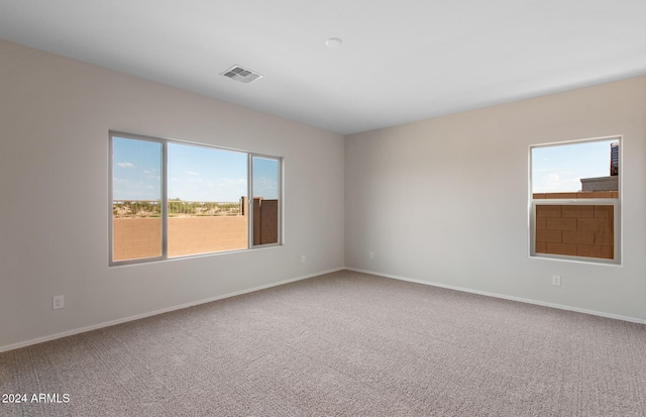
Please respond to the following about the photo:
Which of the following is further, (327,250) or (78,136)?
(327,250)

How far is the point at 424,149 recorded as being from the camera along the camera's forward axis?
197 inches

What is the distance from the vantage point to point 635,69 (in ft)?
10.3

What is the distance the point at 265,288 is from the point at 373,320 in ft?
6.24

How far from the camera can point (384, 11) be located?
225cm

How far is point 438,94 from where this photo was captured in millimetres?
3885

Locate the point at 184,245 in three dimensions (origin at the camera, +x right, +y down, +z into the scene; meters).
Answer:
(-1.74, 0.47, 3.88)

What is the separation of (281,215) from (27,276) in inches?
119

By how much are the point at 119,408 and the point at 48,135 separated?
246cm

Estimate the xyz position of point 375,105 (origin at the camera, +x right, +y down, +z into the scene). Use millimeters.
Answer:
(742, -1442, 4340)

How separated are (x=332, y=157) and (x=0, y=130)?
4.39 m

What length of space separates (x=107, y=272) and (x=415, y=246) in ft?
13.8

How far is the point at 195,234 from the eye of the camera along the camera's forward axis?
4.00m

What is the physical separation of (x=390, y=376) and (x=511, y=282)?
2776 mm

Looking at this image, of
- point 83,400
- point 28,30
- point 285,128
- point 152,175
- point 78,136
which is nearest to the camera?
point 83,400

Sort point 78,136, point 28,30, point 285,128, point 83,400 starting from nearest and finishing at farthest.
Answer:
point 83,400 < point 28,30 < point 78,136 < point 285,128

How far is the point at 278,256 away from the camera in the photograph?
4.88 metres

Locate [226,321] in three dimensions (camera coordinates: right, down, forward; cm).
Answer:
(-103, 121, 331)

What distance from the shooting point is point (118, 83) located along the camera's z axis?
3.26 meters

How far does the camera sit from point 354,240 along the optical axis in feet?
19.6

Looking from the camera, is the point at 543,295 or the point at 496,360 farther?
the point at 543,295

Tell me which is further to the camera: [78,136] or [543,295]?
[543,295]

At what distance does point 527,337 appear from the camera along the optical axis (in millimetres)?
2947
